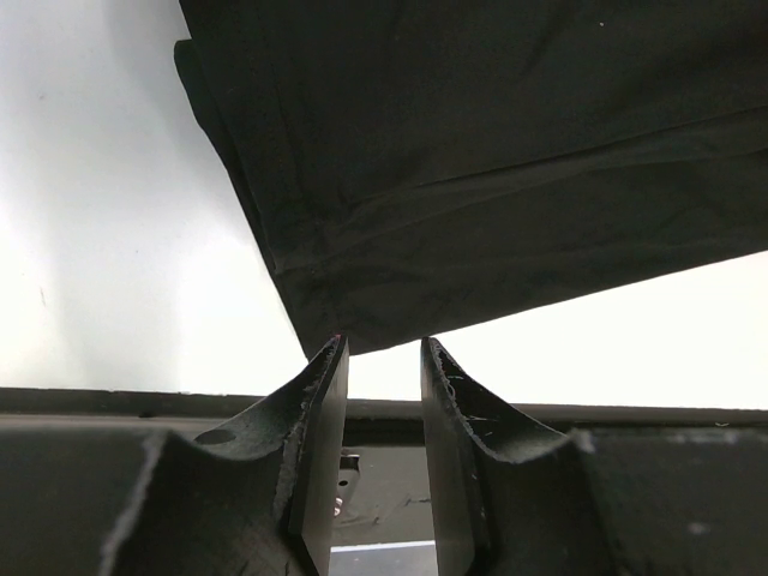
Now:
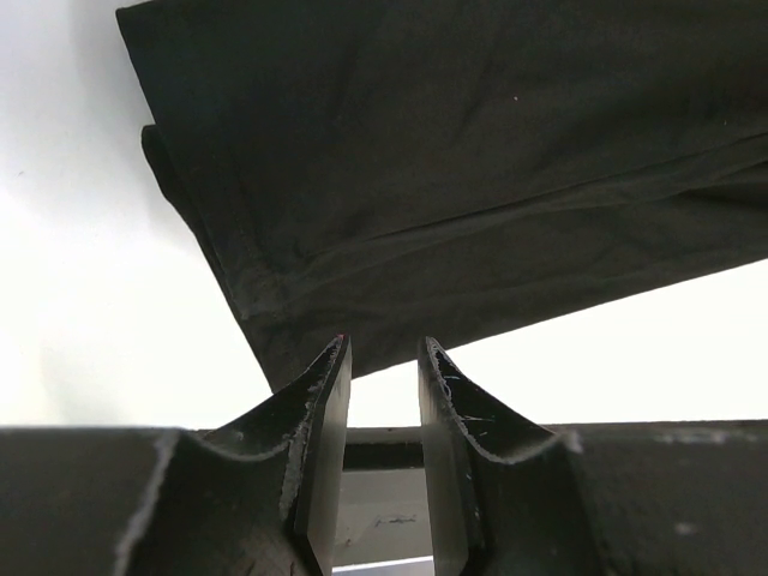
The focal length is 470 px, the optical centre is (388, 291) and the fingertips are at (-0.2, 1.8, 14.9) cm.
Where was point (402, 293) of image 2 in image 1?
[451, 253]
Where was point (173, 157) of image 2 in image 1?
[208, 73]
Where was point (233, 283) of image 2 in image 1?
[269, 228]
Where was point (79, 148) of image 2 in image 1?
[105, 66]
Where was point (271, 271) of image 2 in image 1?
[311, 216]
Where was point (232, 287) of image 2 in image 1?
[267, 232]
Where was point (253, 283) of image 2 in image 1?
[291, 229]
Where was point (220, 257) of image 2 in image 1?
[255, 196]
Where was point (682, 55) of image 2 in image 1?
out of view
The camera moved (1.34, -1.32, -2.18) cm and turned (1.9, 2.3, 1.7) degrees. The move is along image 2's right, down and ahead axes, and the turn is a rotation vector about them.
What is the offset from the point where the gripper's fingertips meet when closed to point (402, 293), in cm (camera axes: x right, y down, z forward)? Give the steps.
Match in image 1: (451, 253)
Lens distortion: small
Without the rotation = (451, 253) rotated by (-1.9, -2.3, -1.7) degrees = (431, 267)
Disparity in x = 431 - 402 = 29 px
Pixels from centre = 431 - 388 = 43 px
Depth = (focal length * move right - pixels from centre * move ahead) / disparity = (470 * 1.34 - 43 * (-2.18)) / 29 = (629.8 - (-93.74)) / 29 = 723.54 / 29 = 24.9 cm
Right of the camera = (x - centre x) * depth / focal length = (402 - 388) * 24.9 / 470 = 0.7 cm
Down from the camera = (y - centre y) * depth / focal length = (293 - 291) * 24.9 / 470 = 0.1 cm
From the fingertips = (right, down, depth) - fingertips = (0.7, 0.1, 24.9) - (-0.2, 1.8, 14.9) = (0.9, -1.7, 10.0) cm
Between the fingers? no
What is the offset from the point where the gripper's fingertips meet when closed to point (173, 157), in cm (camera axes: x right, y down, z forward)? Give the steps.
Match in image 1: (208, 73)
Lens distortion: small
Without the rotation = (208, 73) rotated by (-1.9, -2.3, -1.7) degrees = (183, 94)
Disparity in y = 94 - 157 = -63 px
Pixels from centre = 94 - 291 = -197 px
Depth = (focal length * move down - pixels from centre * move ahead) / disparity = (470 * (-1.32) - (-197) * (-2.18)) / (-63) = (-620.4 - 429.46) / (-63) = -1049.86 / (-63) = 16.7 cm
Right of the camera = (x - centre x) * depth / focal length = (173 - 388) * 16.7 / 470 = -7.6 cm
Down from the camera = (y - centre y) * depth / focal length = (157 - 291) * 16.7 / 470 = -4.8 cm
From the fingertips = (right, down, depth) - fingertips = (-7.6, -4.8, 16.7) - (-0.2, 1.8, 14.9) = (-7.4, -6.6, 1.8) cm
Between the fingers? no
